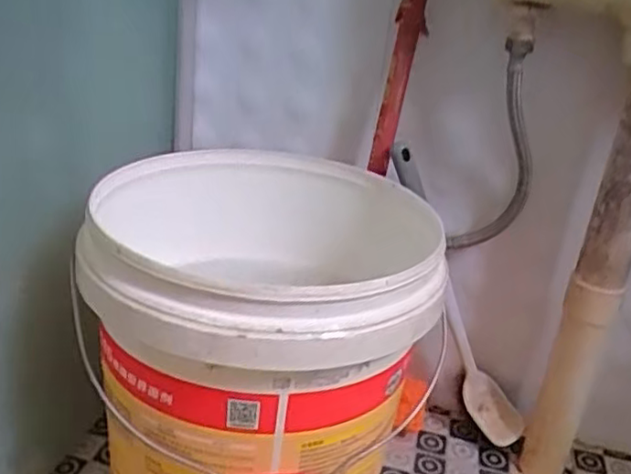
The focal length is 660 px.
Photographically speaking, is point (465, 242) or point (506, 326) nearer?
point (465, 242)

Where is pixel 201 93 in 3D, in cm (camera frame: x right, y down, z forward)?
(-13.3, -16.7, 77.6)

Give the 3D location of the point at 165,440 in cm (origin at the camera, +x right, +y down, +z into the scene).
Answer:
(-11.4, 15.4, 50.2)

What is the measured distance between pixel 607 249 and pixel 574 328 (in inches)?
3.94

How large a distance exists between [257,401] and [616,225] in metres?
0.38

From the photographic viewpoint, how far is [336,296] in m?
0.44

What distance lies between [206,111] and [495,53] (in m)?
0.34

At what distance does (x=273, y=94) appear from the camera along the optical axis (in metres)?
0.78

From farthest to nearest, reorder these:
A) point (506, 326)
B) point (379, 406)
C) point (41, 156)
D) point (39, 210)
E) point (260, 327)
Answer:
point (506, 326) > point (39, 210) > point (41, 156) > point (379, 406) > point (260, 327)

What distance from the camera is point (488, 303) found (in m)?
0.87

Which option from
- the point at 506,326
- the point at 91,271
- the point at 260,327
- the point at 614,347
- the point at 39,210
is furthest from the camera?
the point at 506,326

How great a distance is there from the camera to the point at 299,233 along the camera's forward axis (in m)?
0.75

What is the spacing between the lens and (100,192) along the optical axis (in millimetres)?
558

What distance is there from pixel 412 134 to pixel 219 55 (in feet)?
0.71

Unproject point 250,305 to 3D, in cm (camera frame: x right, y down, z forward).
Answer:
(-4.2, 4.4, 42.7)

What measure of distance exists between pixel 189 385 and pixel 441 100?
0.39m

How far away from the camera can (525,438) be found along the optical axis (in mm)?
772

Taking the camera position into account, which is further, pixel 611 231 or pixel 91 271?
pixel 611 231

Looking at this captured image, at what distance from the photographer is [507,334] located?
35.03 inches

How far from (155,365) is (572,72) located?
0.53m

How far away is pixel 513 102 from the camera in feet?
2.15

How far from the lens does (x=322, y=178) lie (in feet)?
2.30
